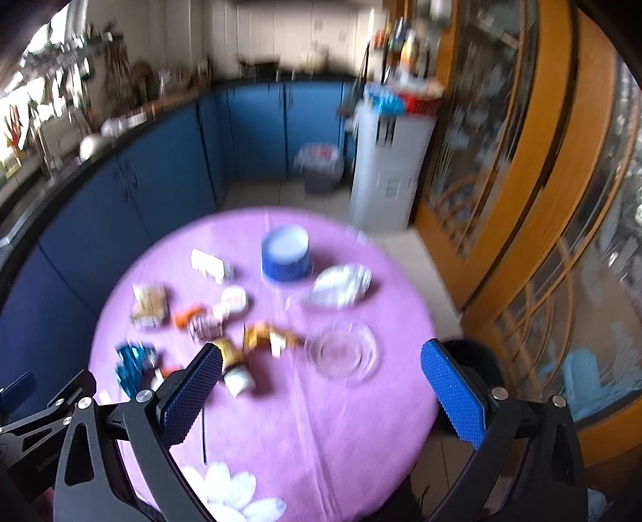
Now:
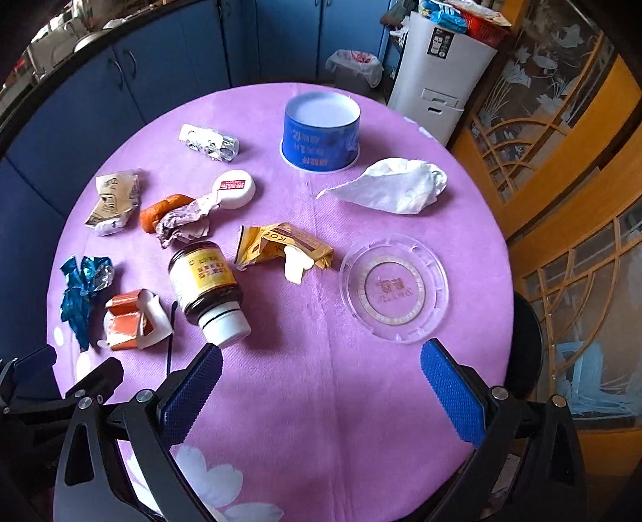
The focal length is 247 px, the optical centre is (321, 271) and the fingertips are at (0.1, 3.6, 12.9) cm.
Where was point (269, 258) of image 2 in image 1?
[262, 344]
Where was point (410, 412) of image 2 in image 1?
[362, 427]
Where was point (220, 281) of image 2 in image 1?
[236, 358]
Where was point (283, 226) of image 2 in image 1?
[268, 324]
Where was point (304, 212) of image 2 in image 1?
[280, 313]
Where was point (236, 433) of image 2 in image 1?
[250, 449]
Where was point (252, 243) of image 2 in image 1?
[251, 338]
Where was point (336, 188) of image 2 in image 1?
[298, 295]
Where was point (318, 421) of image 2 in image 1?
[301, 436]
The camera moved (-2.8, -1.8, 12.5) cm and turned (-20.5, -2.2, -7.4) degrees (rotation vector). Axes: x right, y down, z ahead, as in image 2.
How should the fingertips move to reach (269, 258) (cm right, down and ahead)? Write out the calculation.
In image 1: (262, 344)
Lens distortion: too large to triangulate
Depth by eye ≈ 17.6 cm
Right of the camera = (x - centre x) * depth / focal length = (269 - 321) * 17.6 / 247 = -3.7 cm
Down from the camera = (y - centre y) * depth / focal length = (258 - 271) * 17.6 / 247 = -0.9 cm
From the fingertips = (right, down, depth) - fingertips = (-3.7, -0.9, 17.6) - (0.1, 3.6, 12.9) = (-3.8, -4.5, 4.7) cm
Between the fingers? no
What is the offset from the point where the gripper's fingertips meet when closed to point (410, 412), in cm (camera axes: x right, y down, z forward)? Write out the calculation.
In image 1: (362, 427)
Lens distortion: too large to triangulate
Depth by eye ≈ 15.4 cm
Right of the camera ≈ 6.7 cm
Down from the camera ≈ 10.5 cm
From the fingertips = (right, down, depth) - fingertips = (6.7, 10.5, 15.4) - (0.1, 3.6, 12.9) = (6.6, 6.9, 2.5) cm
Between the fingers? no
